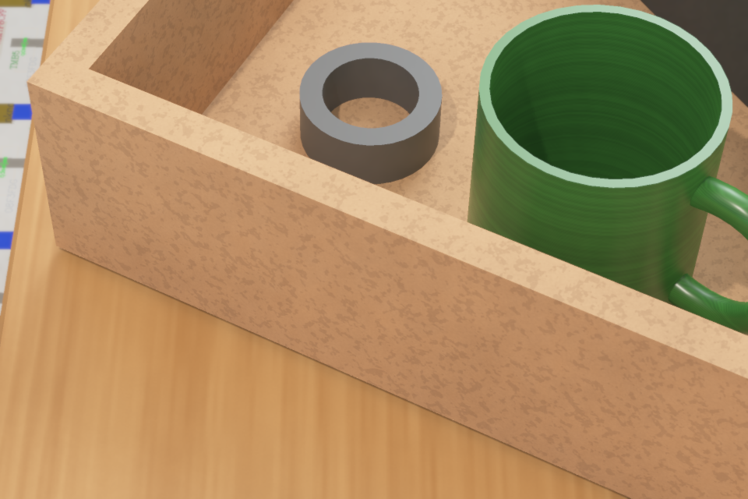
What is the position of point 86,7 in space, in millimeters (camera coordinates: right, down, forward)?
(-104, -87, 670)

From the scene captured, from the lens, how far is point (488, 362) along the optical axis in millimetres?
527

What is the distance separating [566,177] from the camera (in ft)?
1.672

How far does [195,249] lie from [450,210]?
92mm

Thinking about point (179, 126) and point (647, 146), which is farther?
point (647, 146)

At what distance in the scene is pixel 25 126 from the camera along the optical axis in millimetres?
1818

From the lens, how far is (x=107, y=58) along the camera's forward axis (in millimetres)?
551

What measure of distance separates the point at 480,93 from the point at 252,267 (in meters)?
0.086

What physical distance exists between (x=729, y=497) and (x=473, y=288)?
9.3 cm

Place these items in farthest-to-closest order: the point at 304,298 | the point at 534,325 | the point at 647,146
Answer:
the point at 647,146
the point at 304,298
the point at 534,325

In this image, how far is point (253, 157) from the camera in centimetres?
52.1

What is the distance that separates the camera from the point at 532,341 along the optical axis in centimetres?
51.0

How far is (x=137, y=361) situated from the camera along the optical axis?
572 millimetres

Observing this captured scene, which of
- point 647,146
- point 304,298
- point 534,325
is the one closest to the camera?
point 534,325

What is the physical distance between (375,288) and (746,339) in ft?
0.350

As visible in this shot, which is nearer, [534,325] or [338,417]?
[534,325]

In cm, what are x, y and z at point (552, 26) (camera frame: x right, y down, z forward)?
(5.3, -6.6, 55.2)

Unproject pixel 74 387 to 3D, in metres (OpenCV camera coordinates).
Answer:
(-0.091, 0.042, 0.565)

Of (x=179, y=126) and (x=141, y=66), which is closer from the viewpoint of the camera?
(x=179, y=126)

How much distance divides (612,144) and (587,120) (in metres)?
0.013

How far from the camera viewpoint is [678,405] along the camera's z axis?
1.635 ft

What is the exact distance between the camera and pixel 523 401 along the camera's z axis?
53.2 centimetres
